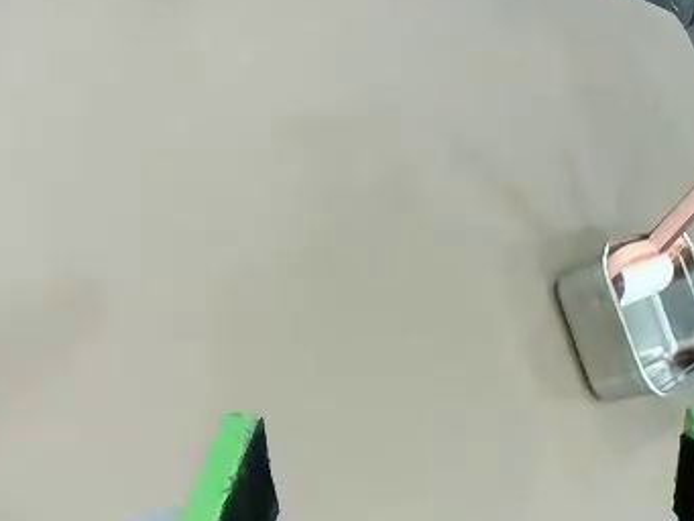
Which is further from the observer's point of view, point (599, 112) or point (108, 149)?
point (599, 112)

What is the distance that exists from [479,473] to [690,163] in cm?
59.6

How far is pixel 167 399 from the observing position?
33.6 centimetres

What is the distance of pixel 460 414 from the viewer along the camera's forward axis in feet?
1.479

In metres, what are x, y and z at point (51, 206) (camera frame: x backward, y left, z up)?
(-0.329, 0.139, 0.024)

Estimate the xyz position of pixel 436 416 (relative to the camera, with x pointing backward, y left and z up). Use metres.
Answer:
(-0.437, -0.052, -0.094)

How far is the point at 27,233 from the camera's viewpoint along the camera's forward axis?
317 millimetres

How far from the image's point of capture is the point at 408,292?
460 millimetres

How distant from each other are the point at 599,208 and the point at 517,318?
0.632ft

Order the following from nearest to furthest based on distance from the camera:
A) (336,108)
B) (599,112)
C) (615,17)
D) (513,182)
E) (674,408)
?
(336,108) < (513,182) < (674,408) < (599,112) < (615,17)

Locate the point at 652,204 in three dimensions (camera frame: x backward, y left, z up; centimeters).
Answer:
(-72.8, -31.9, 5.8)

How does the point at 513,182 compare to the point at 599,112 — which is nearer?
the point at 513,182

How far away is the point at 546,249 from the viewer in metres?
0.573

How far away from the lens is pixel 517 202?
22.44 inches

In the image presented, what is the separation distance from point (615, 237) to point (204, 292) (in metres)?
0.430

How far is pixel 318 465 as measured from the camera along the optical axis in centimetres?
37.5

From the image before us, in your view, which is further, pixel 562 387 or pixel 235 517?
pixel 562 387

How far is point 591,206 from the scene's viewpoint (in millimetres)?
641

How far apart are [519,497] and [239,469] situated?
14.49 inches

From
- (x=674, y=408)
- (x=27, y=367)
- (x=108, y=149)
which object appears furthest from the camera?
(x=674, y=408)

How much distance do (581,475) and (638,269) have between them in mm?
182

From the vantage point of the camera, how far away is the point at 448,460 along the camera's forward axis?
0.431 m

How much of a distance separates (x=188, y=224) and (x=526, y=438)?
0.268 m
